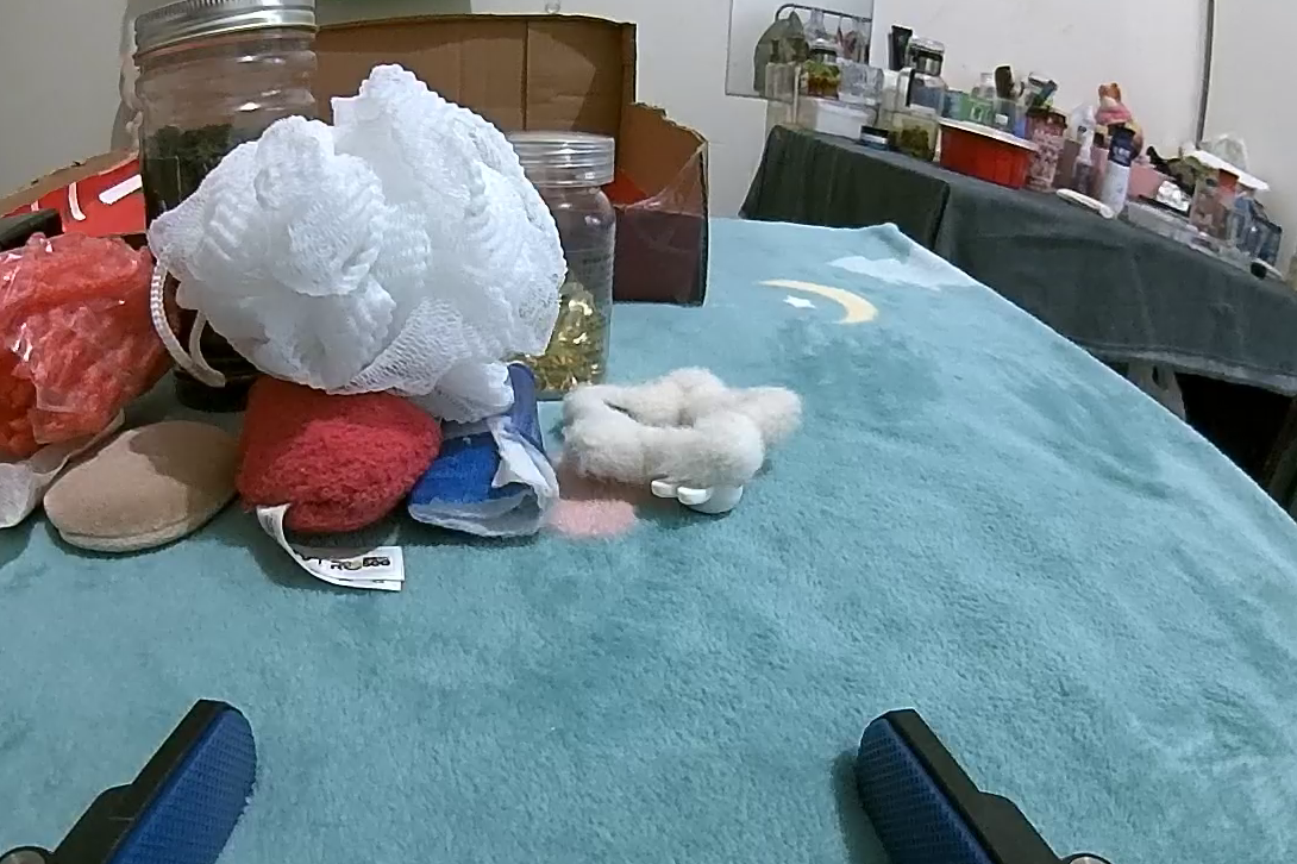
[request] Scanning this photo from top to bottom, which of the white pouf or the red sponge do you reach last?
A) the red sponge
B) the white pouf
[reply] A)
[request] Rotate this image 180 degrees: would the red sponge then appear lower than the white pouf?
A) no
B) yes
[reply] A)
